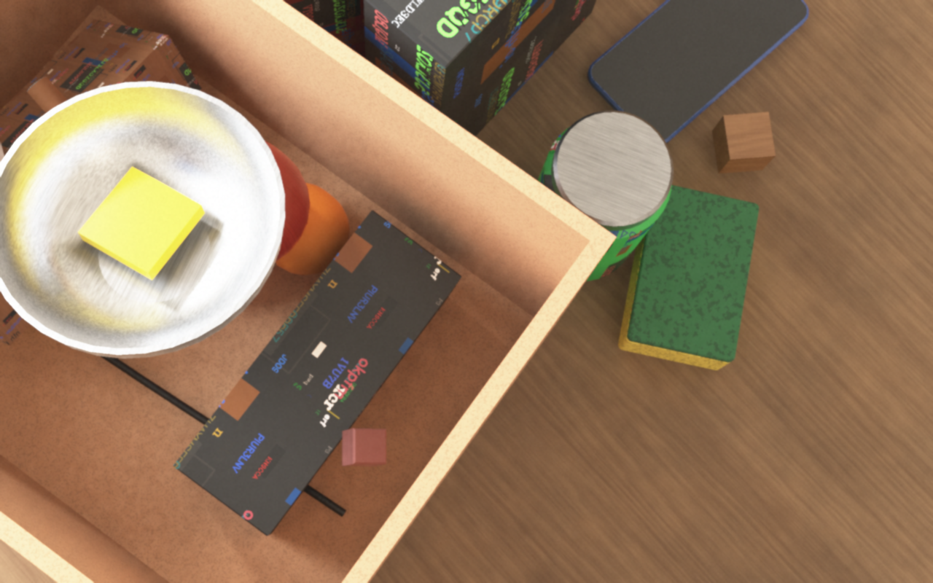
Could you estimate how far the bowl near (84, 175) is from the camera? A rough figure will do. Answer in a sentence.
From the look of it, the bowl near (84, 175) is 29 inches from the camera.

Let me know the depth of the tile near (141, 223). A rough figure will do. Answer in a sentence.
From where the picture was taken, the tile near (141, 223) is about 28 inches away.

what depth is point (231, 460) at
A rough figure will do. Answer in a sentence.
The range from the camera to point (231, 460) is 30 inches.

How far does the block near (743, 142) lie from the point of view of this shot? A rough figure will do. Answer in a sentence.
Relative to the camera, the block near (743, 142) sits at a depth of 35 inches.

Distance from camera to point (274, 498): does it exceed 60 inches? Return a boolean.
false

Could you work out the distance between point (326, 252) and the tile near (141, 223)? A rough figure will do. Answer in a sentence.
Measured point to point, point (326, 252) and the tile near (141, 223) are 6 inches apart.

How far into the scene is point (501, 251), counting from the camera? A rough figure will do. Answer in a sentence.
The depth of point (501, 251) is 31 inches.

